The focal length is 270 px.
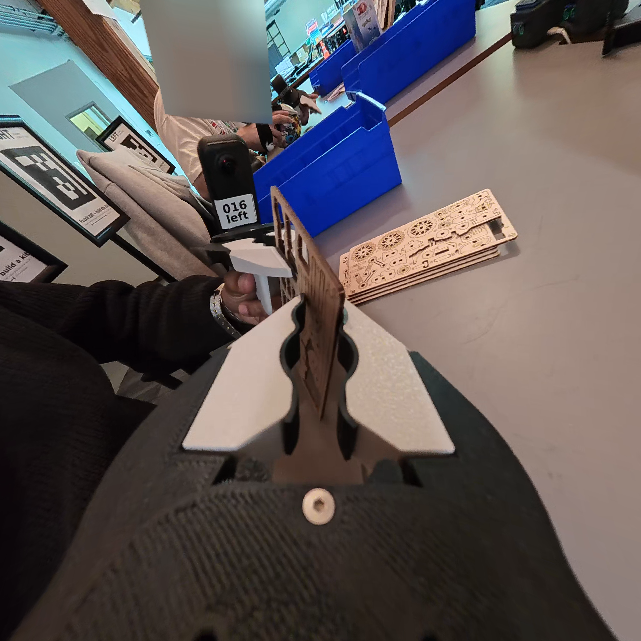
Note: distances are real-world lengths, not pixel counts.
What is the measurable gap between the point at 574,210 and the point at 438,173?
0.193 meters

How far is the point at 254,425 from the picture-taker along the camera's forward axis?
68mm

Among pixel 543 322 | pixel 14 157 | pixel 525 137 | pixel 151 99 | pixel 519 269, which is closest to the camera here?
pixel 543 322

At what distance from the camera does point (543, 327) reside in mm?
190

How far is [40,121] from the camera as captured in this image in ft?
9.875

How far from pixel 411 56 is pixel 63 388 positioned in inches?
35.88

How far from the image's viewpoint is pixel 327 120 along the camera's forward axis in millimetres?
511

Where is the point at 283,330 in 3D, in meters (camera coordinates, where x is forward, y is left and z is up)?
(0.104, 0.014, -0.004)

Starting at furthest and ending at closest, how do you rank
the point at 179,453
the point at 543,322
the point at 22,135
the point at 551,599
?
the point at 22,135 > the point at 543,322 > the point at 179,453 > the point at 551,599

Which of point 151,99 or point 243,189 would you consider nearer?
point 243,189

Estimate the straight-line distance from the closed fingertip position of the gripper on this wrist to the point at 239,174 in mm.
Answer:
182

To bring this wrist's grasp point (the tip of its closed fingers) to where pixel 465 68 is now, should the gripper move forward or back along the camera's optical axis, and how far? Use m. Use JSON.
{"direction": "forward", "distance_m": 0.406}

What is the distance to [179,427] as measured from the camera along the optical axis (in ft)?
0.223

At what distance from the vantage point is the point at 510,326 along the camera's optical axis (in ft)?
0.662

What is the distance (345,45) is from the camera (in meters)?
1.194

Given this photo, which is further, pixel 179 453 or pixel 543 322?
pixel 543 322

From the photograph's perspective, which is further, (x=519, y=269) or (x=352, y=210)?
(x=352, y=210)

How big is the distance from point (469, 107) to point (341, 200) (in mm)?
272

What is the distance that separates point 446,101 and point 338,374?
22.57 inches

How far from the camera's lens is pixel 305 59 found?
4042 millimetres

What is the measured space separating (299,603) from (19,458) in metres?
0.293

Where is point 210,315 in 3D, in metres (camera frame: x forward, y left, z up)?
(0.357, 0.147, 0.006)

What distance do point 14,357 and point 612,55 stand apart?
72.8 centimetres

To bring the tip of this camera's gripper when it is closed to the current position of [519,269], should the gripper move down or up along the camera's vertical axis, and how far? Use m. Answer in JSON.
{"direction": "up", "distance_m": 0.028}

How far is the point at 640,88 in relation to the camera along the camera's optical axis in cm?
27.2

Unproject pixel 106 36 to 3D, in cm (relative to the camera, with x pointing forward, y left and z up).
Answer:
(122.5, 97.4, 129.1)

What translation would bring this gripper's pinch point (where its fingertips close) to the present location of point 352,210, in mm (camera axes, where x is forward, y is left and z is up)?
(287, -52, 166)
